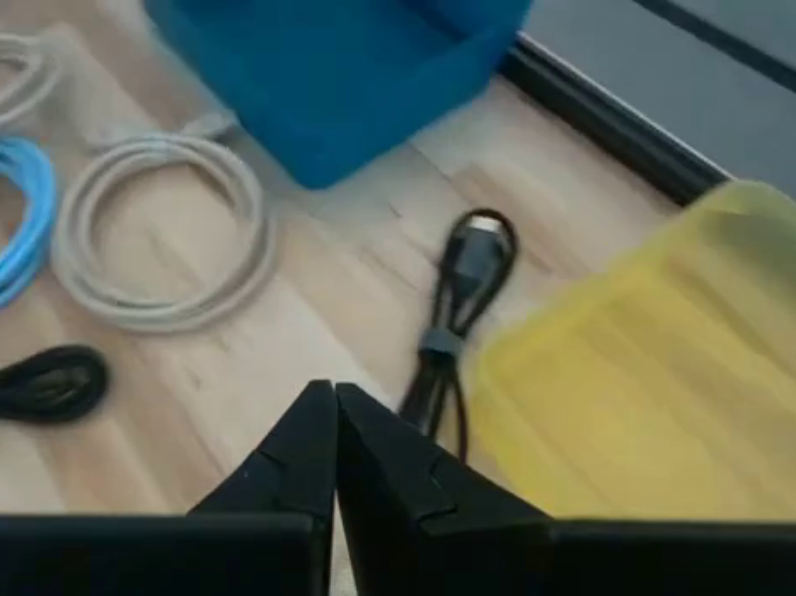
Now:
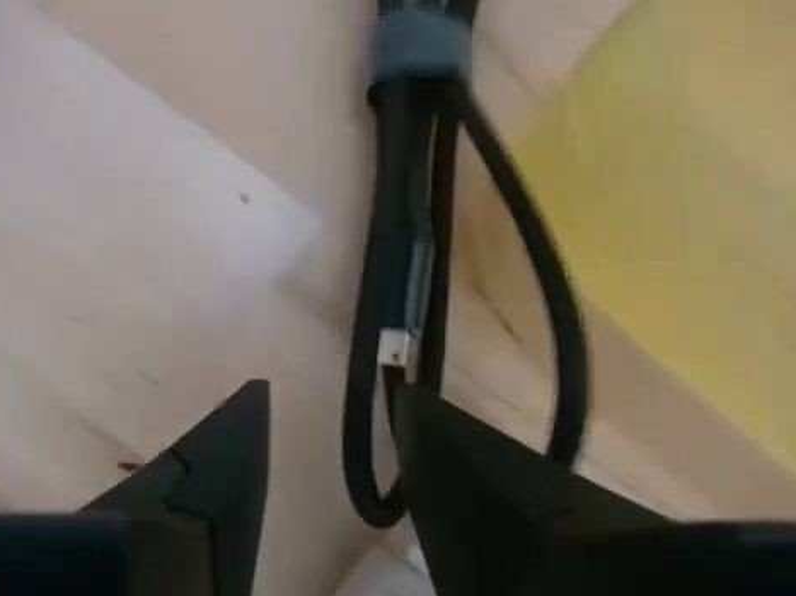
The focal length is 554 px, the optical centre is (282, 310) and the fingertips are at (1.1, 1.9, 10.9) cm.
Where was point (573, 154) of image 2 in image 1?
[500, 402]
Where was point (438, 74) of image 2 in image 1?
[444, 352]
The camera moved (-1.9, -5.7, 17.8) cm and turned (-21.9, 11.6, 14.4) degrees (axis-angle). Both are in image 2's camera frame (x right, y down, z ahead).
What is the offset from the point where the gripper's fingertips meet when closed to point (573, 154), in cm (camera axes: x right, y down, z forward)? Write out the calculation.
Same point in image 1: (500, 402)
Lens distortion: small
With the camera's turn undone = (500, 402) rotated by (21.9, -11.6, -14.4) degrees = (371, 148)
Parallax in x = 371 - 573 = -202 px
Pixels from centre = 371 - 282 = 89 px
Depth = (focal length * move right - pixels from centre * move ahead) / parallax = (554 * (-1.9) - 89 * 17.8) / (-202) = (-1052.6 - 1584.2) / (-202) = -2636.8 / (-202) = 13.1 cm
Right of the camera = (x - centre x) * depth / focal length = (573 - 282) * 13.1 / 554 = 6.9 cm
Down from the camera = (y - centre y) * depth / focal length = (154 - 310) * 13.1 / 554 = -3.7 cm
Offset = (right, down, depth) - fingertips = (6.9, -3.7, 13.1) - (1.1, 1.9, 10.9) = (5.8, -5.6, 2.2) cm
Between the fingers? no
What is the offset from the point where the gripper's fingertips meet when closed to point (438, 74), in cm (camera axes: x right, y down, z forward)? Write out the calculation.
Same point in image 1: (444, 352)
Lens distortion: small
With the camera's turn undone = (444, 352) rotated by (21.9, -11.6, -14.4) degrees = (311, 109)
Parallax in x = 311 - 438 = -127 px
Pixels from centre = 311 - 282 = 29 px
Depth = (focal length * move right - pixels from centre * move ahead) / parallax = (554 * (-1.9) - 29 * 17.8) / (-127) = (-1052.6 - 516.2) / (-127) = -1568.8 / (-127) = 12.4 cm
Right of the camera = (x - centre x) * depth / focal length = (438 - 282) * 12.4 / 554 = 3.5 cm
Down from the camera = (y - centre y) * depth / focal length = (74 - 310) * 12.4 / 554 = -5.3 cm
Offset = (right, down, depth) - fingertips = (3.5, -5.3, 12.4) - (1.1, 1.9, 10.9) = (2.4, -7.2, 1.5) cm
Between the fingers? no
